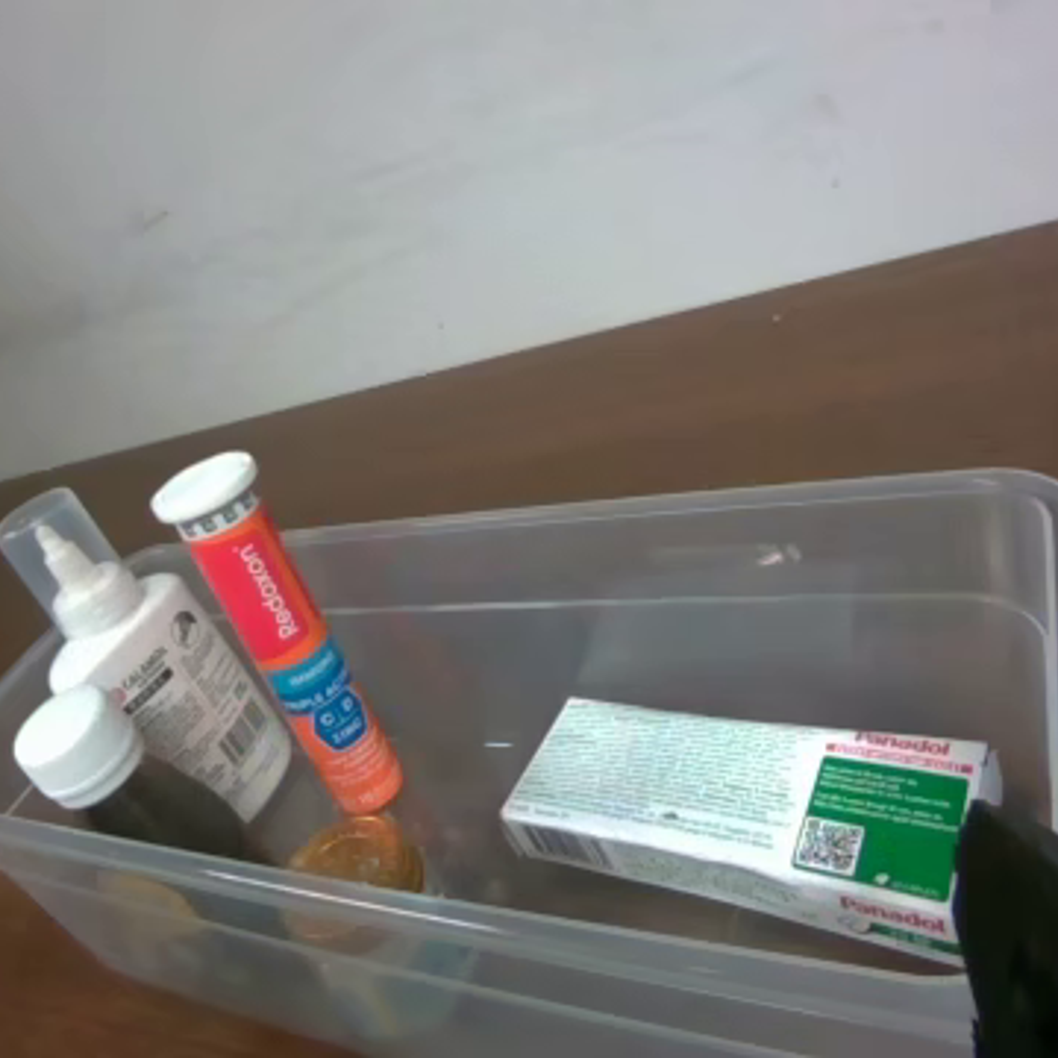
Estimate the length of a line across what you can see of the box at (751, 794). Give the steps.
Physical span: about 5.0 cm
Endpoints: (726, 904), (768, 723)
Span in pixels = sqrt((768 - 726)^2 + (904 - 723)^2) = 186 px
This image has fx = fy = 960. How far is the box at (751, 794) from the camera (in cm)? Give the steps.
Depth = focal length * physical span / span in pixels = 960 * 5.0 / 186 = 25.8 cm
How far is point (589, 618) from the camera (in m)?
0.307
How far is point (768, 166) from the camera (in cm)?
54.8
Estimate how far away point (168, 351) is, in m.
0.779
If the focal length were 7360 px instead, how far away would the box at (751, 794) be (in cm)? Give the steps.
Depth = focal length * physical span / span in pixels = 7360 * 5.0 / 186 = 197.8 cm
